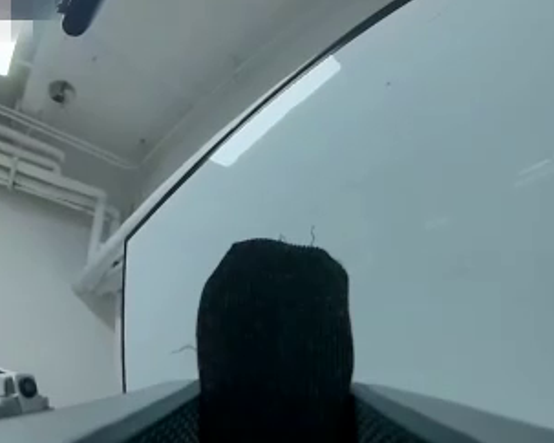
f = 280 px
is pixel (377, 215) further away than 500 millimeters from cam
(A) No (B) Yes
(A)
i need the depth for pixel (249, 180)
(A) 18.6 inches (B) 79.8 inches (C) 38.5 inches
(A)
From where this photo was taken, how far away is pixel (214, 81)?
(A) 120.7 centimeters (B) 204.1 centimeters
(B)
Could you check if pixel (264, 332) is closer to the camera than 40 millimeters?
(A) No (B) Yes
(A)
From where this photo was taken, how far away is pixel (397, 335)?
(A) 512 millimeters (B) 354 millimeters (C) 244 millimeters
(C)
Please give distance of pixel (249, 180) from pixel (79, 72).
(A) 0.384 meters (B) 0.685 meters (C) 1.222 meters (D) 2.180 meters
(D)
